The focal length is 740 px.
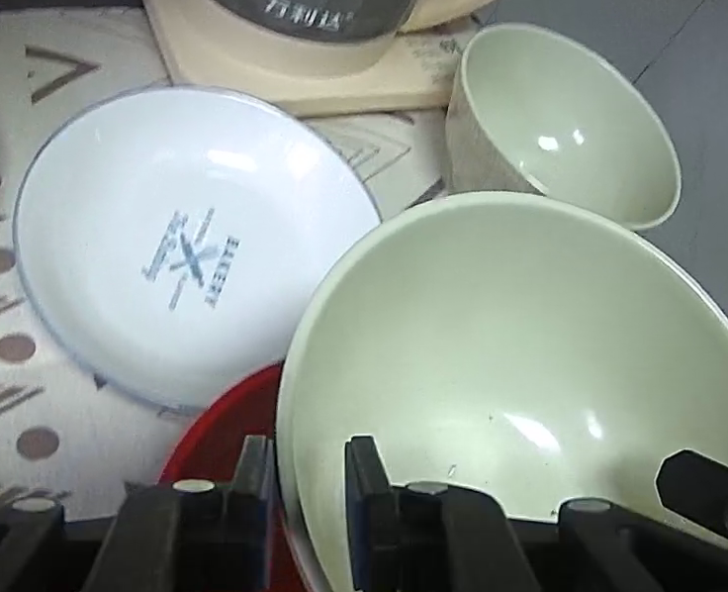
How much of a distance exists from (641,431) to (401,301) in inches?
3.43

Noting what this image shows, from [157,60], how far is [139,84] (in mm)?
23

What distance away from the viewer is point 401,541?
107 mm

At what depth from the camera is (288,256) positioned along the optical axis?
0.357 metres

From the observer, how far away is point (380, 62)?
1.382 feet

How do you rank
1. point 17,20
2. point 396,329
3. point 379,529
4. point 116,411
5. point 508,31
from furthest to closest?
point 508,31, point 17,20, point 116,411, point 396,329, point 379,529

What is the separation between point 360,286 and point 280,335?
0.155m

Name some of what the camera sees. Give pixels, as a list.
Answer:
- red dish [224,441]

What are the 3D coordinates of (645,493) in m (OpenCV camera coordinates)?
(0.087, 0.060, 0.209)

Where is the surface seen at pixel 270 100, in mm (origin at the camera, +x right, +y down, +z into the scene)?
(-49, -103, 377)

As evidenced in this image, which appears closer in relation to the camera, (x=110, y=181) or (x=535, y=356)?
(x=535, y=356)

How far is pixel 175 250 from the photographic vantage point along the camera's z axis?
334mm

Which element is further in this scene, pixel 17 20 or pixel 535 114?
pixel 535 114

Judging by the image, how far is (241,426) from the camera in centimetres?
23.4

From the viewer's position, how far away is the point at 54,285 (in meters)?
0.289

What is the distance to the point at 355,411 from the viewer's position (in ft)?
0.647

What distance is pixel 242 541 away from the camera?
0.334 ft

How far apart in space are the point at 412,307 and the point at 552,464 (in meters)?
0.068
